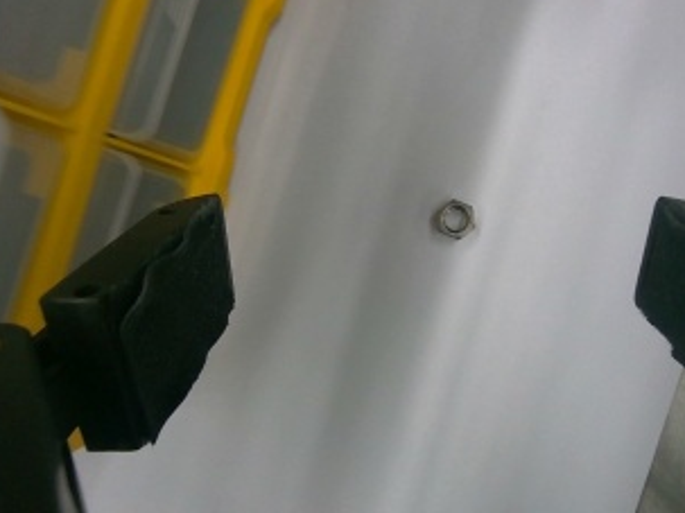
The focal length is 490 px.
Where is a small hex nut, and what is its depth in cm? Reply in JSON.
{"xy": [455, 218], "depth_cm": 29.0}
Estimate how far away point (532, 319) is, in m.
0.285
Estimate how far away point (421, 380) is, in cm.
29.0
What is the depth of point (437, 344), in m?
0.290
